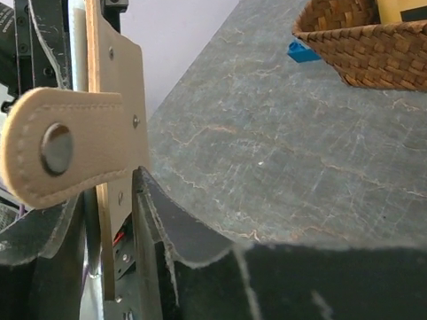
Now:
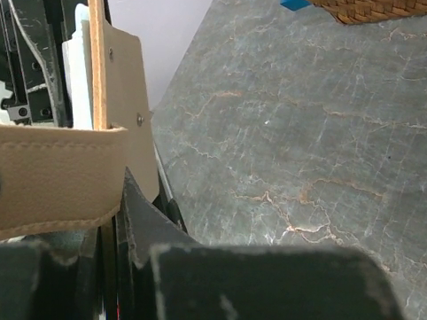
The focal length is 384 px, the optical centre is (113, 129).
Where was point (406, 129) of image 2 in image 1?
[403, 194]
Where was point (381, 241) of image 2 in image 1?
hidden
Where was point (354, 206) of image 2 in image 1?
hidden
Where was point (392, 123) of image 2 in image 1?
[389, 186]
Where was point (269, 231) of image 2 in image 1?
hidden
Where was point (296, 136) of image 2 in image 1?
[290, 181]
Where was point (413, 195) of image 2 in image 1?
hidden
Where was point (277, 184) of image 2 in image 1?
[266, 225]
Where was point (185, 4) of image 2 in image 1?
[185, 34]
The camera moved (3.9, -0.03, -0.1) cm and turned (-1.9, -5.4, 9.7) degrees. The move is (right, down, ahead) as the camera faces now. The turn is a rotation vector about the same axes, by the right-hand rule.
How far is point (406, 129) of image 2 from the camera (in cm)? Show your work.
Same point in image 1: (403, 194)
Lens distortion: small
With the camera's turn undone = (403, 194) rotated by (1.9, 5.4, -9.7) degrees = (470, 129)
Parallax in x = 470 - 406 = 64 px
Pixels from centre = 470 - 113 = 357 px
Depth = (focal length · move right - pixels from centre · move ahead) / parallax = (384 · 3.9 - 357 · (-0.1)) / 64 = (1497.6 - (-35.7)) / 64 = 1533.3 / 64 = 24.0 cm
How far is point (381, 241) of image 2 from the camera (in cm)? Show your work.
Same point in image 1: hidden, so can't triangulate
Depth ≈ 22.8 cm
